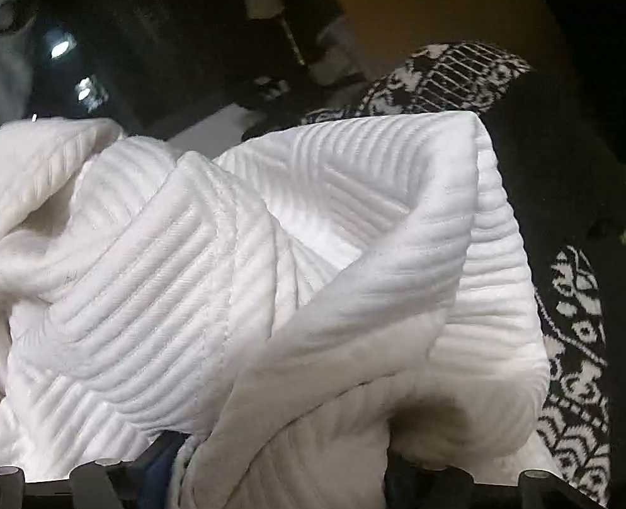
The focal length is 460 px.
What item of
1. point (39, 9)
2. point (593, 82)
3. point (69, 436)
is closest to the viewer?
point (69, 436)

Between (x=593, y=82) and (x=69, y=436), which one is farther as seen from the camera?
(x=593, y=82)

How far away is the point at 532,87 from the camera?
231 mm

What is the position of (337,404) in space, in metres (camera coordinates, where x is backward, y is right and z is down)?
(-0.095, 0.005, 0.031)

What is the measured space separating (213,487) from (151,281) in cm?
4.6

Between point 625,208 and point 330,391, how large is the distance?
0.215 m

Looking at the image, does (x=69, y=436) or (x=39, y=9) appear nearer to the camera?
(x=69, y=436)

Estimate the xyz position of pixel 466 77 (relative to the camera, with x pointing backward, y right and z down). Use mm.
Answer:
(-248, 88, -103)

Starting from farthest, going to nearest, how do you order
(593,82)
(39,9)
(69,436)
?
(39,9)
(593,82)
(69,436)

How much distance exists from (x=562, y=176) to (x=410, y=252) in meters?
0.155

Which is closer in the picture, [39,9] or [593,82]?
[593,82]

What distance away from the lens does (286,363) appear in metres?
0.094

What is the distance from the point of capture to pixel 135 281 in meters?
0.096

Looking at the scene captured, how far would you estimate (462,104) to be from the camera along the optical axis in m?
0.242

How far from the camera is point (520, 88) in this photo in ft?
0.763

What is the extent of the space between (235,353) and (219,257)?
0.021 m

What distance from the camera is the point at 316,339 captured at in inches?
3.74

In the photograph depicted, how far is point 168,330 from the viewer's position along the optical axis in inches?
3.80

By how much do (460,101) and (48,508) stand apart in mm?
254

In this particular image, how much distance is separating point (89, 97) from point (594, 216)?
5.522 feet

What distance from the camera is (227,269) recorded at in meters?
0.100

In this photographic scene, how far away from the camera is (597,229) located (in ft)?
0.658

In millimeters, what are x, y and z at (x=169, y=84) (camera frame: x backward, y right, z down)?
(-1613, -504, -637)
